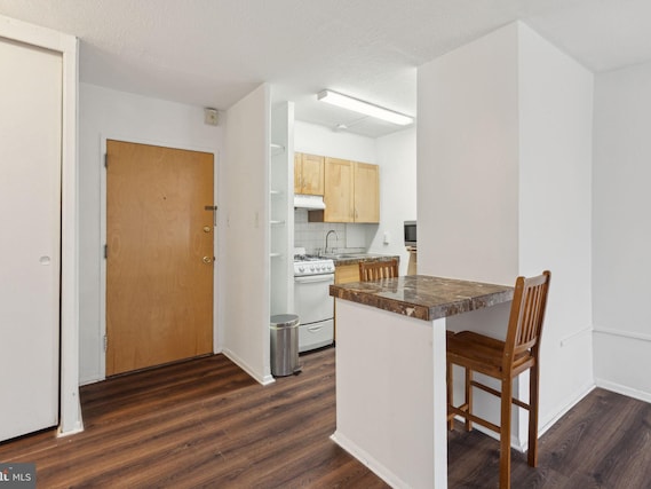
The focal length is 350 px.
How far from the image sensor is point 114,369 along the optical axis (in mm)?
3007

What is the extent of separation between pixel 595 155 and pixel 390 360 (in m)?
2.45

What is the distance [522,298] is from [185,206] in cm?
290

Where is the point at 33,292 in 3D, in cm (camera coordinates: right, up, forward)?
(-175, -29, 207)

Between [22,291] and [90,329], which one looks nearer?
[22,291]

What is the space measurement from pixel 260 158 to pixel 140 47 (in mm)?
1087

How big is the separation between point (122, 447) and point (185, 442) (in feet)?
1.15

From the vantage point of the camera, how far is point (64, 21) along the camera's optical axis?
1.99m

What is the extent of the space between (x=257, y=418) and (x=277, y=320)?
92cm

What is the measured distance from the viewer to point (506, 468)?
5.27ft

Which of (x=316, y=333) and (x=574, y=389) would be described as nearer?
(x=574, y=389)

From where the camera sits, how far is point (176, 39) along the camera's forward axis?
2.20 m

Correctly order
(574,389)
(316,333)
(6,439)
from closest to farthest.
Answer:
(6,439)
(574,389)
(316,333)

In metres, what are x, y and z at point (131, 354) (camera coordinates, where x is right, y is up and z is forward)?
(-1.73, -0.98, 3.07)

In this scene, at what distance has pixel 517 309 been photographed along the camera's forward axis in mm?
1530

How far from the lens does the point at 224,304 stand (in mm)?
3539

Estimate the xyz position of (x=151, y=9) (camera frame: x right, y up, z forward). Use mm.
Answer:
(-955, 1286, 1896)

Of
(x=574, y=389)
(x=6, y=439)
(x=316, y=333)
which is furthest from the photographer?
(x=316, y=333)

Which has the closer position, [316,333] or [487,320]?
[487,320]

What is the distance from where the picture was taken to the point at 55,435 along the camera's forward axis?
6.87 feet

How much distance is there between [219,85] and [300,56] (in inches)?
33.7

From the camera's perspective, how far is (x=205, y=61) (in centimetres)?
249

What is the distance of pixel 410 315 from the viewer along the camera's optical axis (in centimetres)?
155
